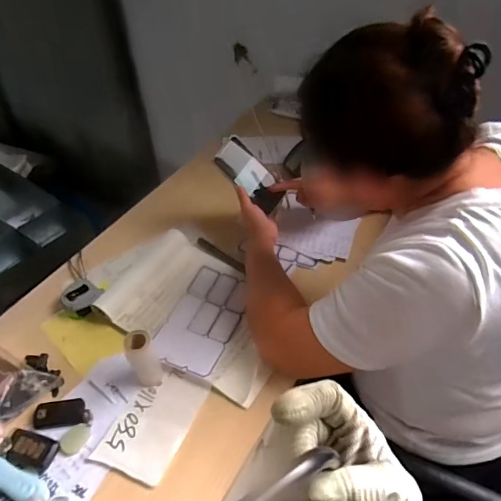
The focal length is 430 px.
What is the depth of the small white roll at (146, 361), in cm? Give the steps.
Opposite edges: (132, 330), (153, 386)
True size: about 8.7 cm
Size in the image = sqrt((153 - 132)^2 + (386 - 330)^2) = 60 px
Distance = focal length * true size / size in the image = 430 * 8.7 / 60 = 62.3 cm
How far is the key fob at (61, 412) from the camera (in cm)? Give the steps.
Opposite edges: (32, 418), (89, 409)
True size: about 8.4 cm
Size in the image = sqrt((89 - 32)^2 + (418 - 409)^2) = 58 px
Distance = focal length * true size / size in the image = 430 * 8.4 / 58 = 62.3 cm
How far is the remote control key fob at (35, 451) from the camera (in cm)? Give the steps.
Opposite edges: (9, 439), (55, 455)
True size: about 6.7 cm
Size in the image = sqrt((55 - 9)^2 + (455 - 439)^2) = 49 px
Distance = focal length * true size / size in the image = 430 * 6.7 / 49 = 58.8 cm
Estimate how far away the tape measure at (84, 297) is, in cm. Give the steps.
Opposite edges: (90, 281), (68, 311)
True size: about 6.5 cm
Size in the image = sqrt((90 - 68)^2 + (311 - 281)^2) = 37 px
Distance = focal length * true size / size in the image = 430 * 6.5 / 37 = 75.5 cm
